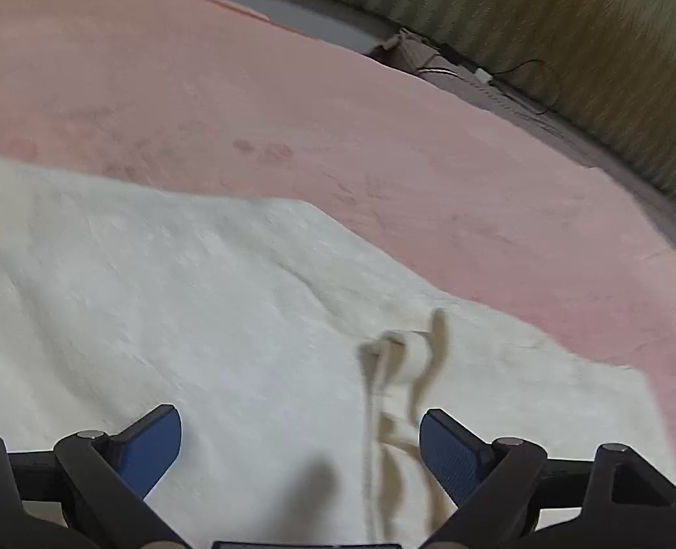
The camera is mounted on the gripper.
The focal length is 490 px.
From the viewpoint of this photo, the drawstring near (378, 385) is 217 mm away.
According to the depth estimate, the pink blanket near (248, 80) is 441 mm from the camera.
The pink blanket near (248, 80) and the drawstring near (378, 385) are 345 mm apart.
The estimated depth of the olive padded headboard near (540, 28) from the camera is 1316 mm.
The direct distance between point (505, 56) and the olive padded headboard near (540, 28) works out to 160 mm.
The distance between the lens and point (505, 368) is 243 mm.
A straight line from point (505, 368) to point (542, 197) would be 416 mm long.
